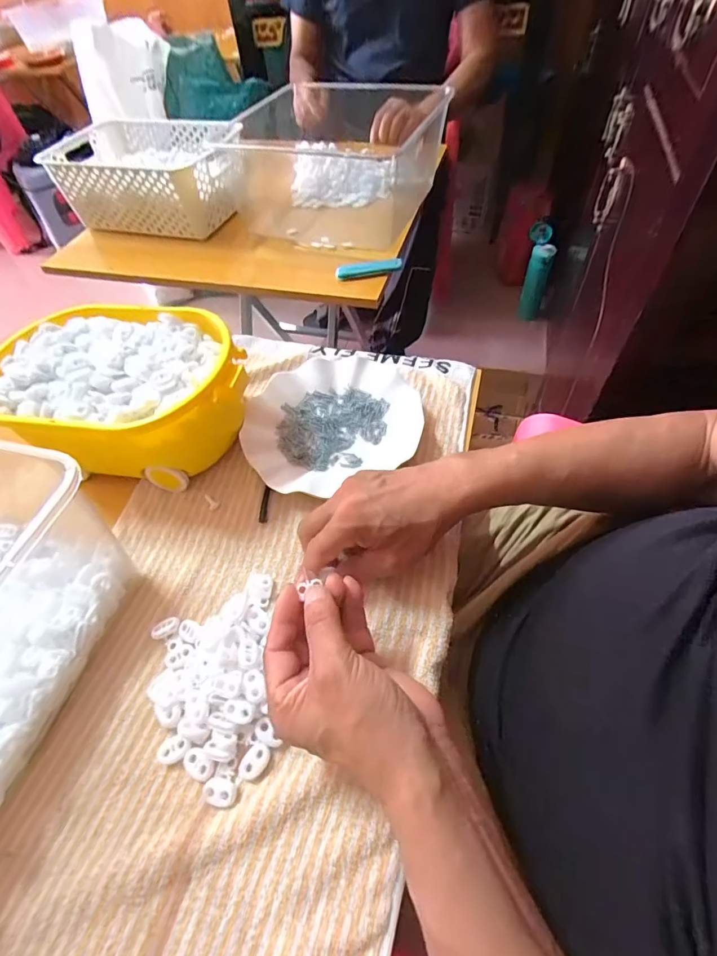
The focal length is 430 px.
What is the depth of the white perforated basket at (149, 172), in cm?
76.4
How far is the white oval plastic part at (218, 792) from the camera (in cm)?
28.2
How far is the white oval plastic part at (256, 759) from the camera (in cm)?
29.0
